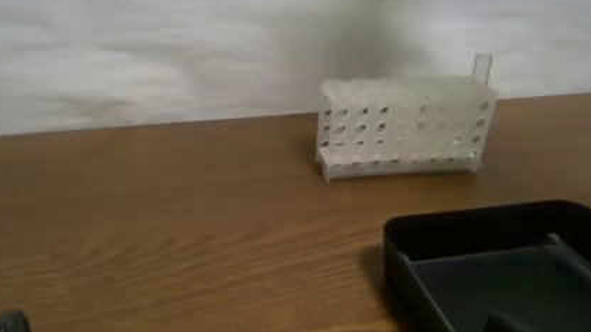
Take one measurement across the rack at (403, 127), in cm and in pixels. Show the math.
Real span ≈ 18.9 cm
Edge pixels: (319, 122), (494, 112)
Apparent span = √((494 - 319)² + (122 - 112)²) = 175 px
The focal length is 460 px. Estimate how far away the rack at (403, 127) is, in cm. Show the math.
Distance = focal length × real span / apparent span = 460 × 18.9 / 175 = 49.7 cm
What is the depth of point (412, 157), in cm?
50.4
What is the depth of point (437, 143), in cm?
50.0
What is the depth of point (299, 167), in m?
0.525
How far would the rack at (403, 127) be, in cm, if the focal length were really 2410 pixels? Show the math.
Distance = focal length × real span / apparent span = 2410 × 18.9 / 175 = 260.3 cm
